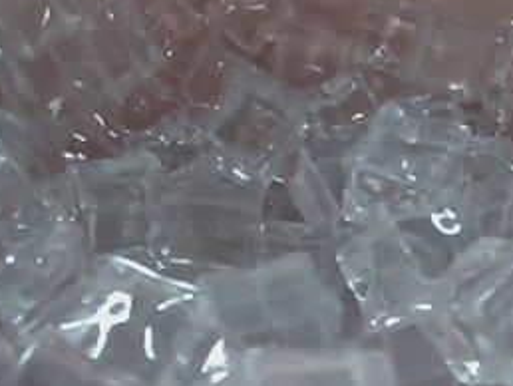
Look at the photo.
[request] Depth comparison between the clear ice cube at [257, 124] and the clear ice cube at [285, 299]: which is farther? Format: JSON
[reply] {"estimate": "clear ice cube at [257, 124]"}
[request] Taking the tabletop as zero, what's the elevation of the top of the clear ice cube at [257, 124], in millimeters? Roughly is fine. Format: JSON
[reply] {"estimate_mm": 46}
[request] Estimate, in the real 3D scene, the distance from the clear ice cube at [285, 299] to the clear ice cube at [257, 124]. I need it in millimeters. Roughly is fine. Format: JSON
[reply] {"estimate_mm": 78}
